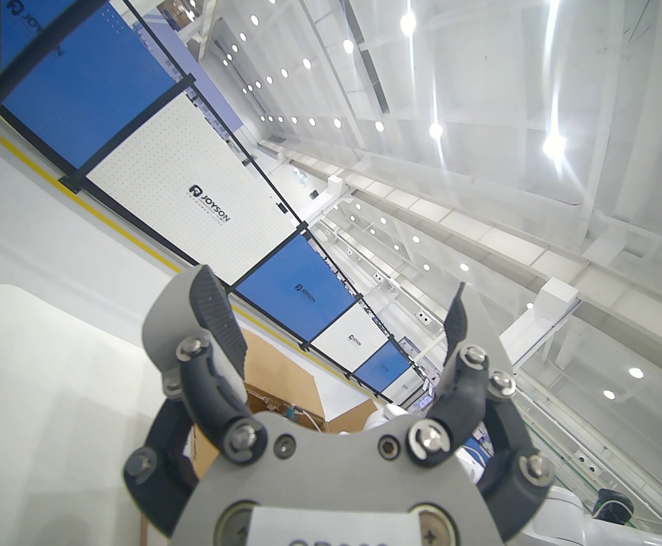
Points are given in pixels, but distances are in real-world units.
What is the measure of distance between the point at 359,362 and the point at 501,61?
16.441 feet

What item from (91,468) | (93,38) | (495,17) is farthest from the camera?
(495,17)

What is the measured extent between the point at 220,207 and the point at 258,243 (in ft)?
1.645

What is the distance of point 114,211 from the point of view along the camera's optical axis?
1832 mm

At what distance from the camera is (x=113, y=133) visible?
5.360 feet

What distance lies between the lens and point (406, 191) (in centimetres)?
639.2

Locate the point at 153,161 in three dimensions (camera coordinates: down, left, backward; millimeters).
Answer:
(-848, 1405, -1809)

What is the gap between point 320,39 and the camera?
16.215 feet

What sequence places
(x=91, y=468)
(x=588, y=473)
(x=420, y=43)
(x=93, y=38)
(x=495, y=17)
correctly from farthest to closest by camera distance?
(x=588, y=473)
(x=420, y=43)
(x=495, y=17)
(x=93, y=38)
(x=91, y=468)

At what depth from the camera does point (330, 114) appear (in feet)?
21.013

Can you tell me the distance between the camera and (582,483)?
5.110m

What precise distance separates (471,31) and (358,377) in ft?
18.424

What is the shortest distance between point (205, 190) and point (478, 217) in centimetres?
542.0

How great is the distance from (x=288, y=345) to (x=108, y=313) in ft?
6.879

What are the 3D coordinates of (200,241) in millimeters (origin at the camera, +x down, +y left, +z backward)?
(-292, 1255, -2237)

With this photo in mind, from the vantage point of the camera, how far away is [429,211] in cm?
594.7

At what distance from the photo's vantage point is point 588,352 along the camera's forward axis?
15.874ft

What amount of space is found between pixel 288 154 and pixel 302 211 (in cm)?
193.5

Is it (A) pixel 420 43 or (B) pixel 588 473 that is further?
(B) pixel 588 473

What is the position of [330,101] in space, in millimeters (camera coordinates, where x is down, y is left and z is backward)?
(-4291, 189, -6062)

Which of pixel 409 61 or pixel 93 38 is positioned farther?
pixel 409 61

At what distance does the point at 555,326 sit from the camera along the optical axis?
4.159 meters

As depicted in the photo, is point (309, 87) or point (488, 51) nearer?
point (488, 51)
